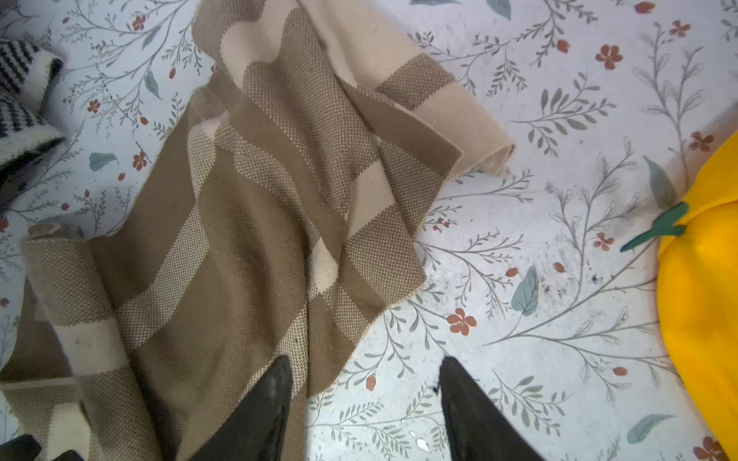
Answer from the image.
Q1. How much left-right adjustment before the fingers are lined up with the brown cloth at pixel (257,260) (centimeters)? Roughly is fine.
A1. 8 centimeters to the left

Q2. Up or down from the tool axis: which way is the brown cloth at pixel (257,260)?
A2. down

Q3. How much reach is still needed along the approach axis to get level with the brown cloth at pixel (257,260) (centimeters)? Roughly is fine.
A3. 10 centimeters

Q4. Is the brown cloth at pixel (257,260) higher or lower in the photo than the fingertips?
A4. higher

